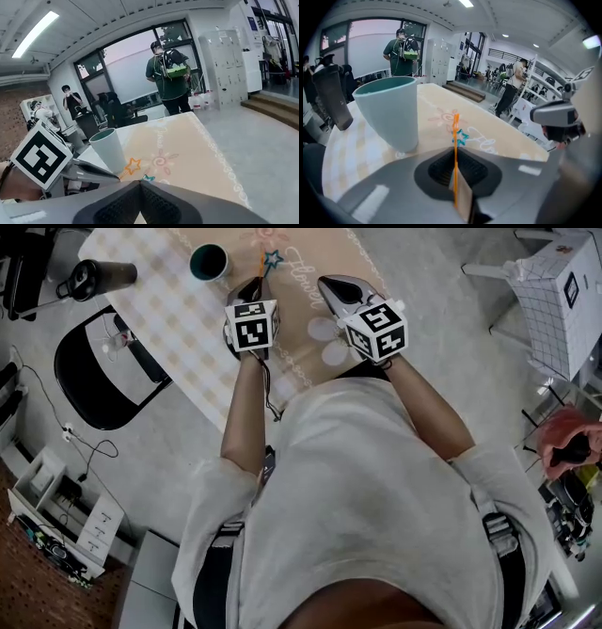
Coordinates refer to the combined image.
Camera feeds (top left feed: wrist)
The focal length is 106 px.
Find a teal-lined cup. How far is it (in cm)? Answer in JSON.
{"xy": [107, 146], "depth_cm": 26.3}
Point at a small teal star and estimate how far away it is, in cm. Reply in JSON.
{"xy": [146, 177], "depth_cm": 25.9}
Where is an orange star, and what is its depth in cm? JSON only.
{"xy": [132, 166], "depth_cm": 31.9}
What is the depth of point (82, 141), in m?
3.147
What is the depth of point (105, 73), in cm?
284.2
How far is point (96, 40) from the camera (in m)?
2.166
